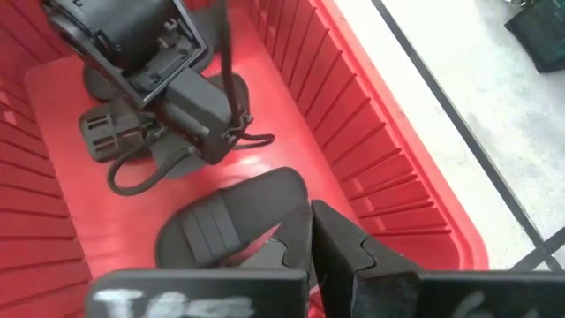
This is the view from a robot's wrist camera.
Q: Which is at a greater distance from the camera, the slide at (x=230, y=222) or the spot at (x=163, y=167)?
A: slide at (x=230, y=222)
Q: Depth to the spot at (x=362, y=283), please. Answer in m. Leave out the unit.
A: 0.056
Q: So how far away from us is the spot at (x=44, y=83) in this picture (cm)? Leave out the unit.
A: 45.2
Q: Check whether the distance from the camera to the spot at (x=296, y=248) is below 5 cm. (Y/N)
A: N
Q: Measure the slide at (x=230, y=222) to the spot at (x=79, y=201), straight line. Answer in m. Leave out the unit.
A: 0.231
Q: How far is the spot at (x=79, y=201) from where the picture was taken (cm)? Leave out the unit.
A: 41.7
